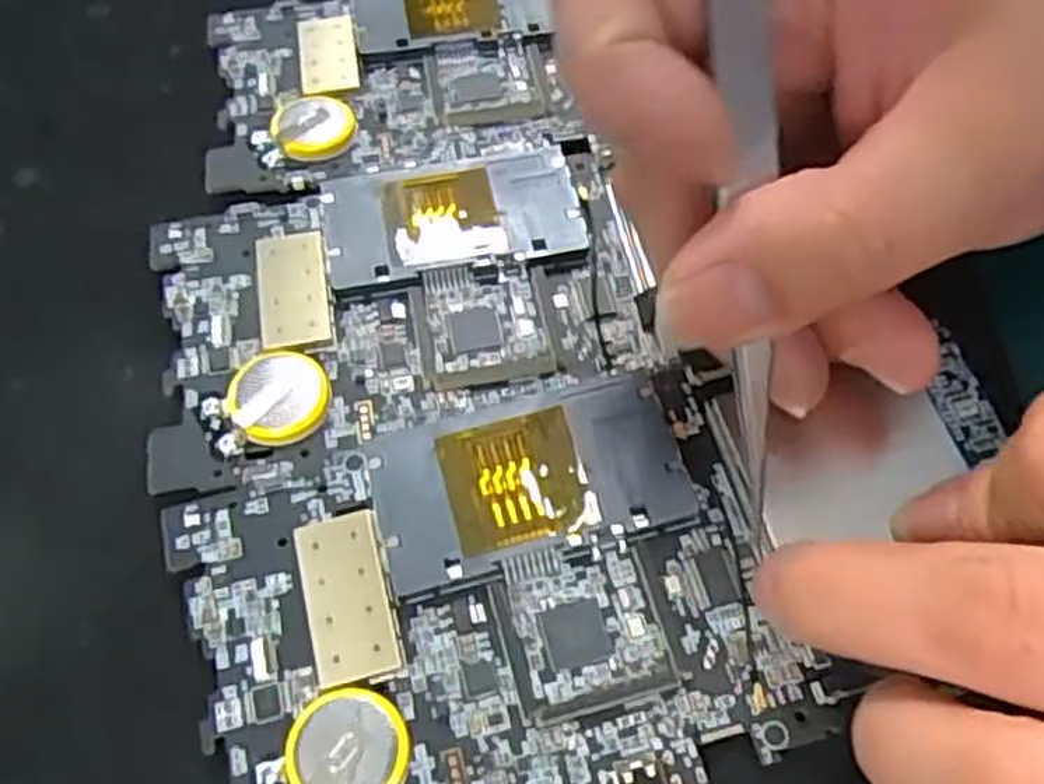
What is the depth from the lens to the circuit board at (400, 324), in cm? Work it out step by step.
Edges: (146, 472), (653, 344)
Physical span across the line of sight ~ 11.3 cm
Apparent span = sqrt((653 - 146)**2 + (472 - 344)**2) = 523 px
Focal length ~ 970 px
Distance from the camera = focal length * physical span / apparent span = 970 * 11.3 / 523 = 21.0 cm
